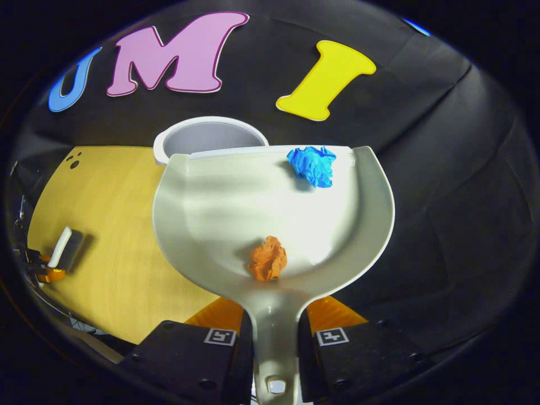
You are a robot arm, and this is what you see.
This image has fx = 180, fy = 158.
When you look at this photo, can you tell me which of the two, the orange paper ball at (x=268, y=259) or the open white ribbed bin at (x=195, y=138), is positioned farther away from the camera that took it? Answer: the open white ribbed bin
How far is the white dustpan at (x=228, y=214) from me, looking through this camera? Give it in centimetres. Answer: about 16.5 centimetres
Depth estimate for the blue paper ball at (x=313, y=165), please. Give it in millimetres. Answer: about 155 millimetres
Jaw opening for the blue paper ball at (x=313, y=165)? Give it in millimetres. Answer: about 38 millimetres
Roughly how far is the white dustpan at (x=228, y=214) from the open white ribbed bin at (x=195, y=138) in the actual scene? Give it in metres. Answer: about 0.337 metres
